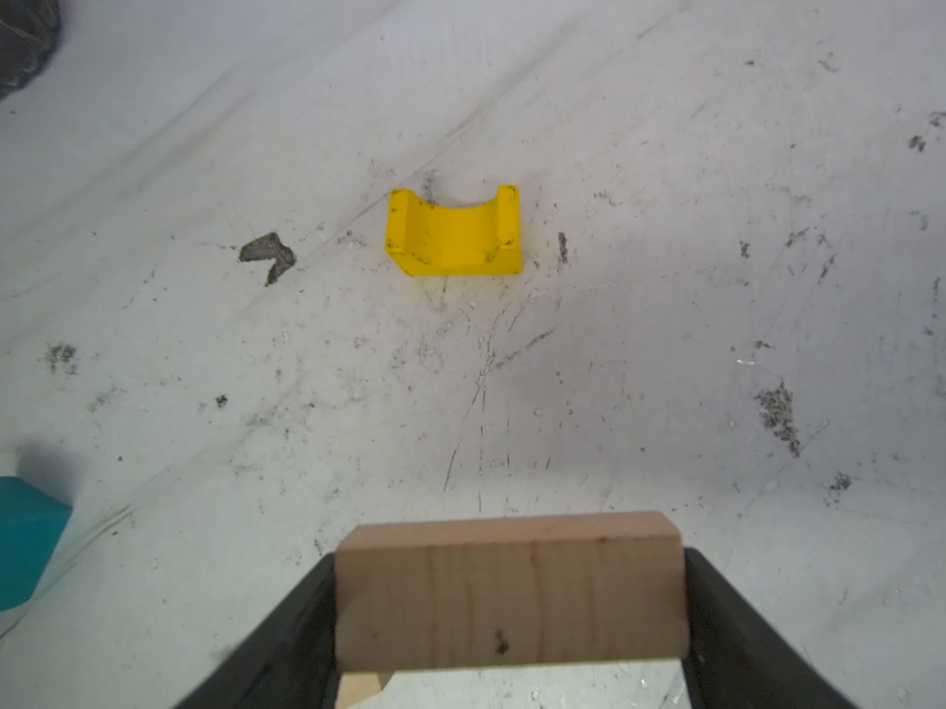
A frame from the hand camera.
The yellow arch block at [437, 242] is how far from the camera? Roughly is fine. Approx. 7 in.
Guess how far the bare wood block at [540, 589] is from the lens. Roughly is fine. Approx. 3 in.
